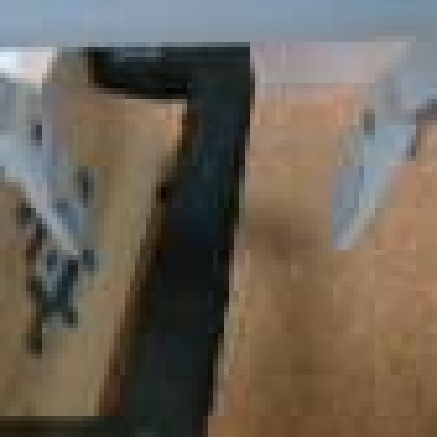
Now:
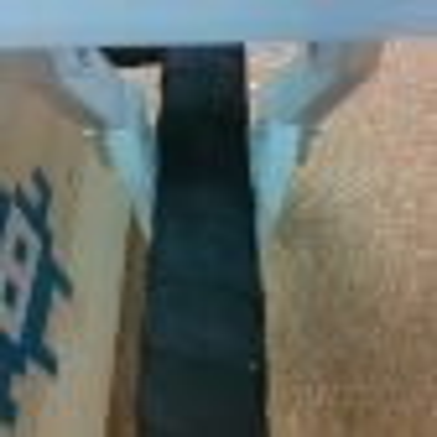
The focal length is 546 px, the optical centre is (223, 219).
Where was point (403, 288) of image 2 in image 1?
[368, 307]
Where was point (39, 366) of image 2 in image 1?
[63, 318]
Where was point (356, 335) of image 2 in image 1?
[321, 339]
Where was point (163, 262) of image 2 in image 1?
[163, 252]
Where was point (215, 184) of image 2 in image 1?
[208, 203]
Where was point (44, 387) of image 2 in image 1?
[65, 334]
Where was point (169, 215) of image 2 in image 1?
[172, 221]
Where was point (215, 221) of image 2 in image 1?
[203, 229]
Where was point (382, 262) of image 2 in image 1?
[355, 283]
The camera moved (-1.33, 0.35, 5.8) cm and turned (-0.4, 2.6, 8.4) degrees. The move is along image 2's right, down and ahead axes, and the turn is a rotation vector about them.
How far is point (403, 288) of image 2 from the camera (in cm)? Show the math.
Same point in image 1: (368, 307)
Lens distortion: small
Without the rotation = (368, 307) rotated by (0.4, -2.6, -8.4) degrees = (353, 282)
Shift in x = 353 − 403 = -50 px
Pixels from centre = 353 − 223 = 130 px
Depth = (focal length × move right − pixels from centre × move ahead) / shift = (546 × (-1.33) − 130 × 5.8) / (-50) = (-726.18 − 754) / (-50) = -1480.18 / (-50) = 29.6 cm
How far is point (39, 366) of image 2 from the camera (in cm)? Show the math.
Same point in image 1: (63, 318)
Lens distortion: small
Without the rotation = (63, 318) rotated by (0.4, -2.6, -8.4) degrees = (52, 340)
Shift in y = 340 − 366 = -26 px
Pixels from centre = 340 − 219 = 121 px
Depth = (focal length × move down − pixels from centre × move ahead) / shift = (546 × 0.35 − 121 × 5.8) / (-26) = (191.1 − 701.8) / (-26) = -510.7 / (-26) = 19.6 cm
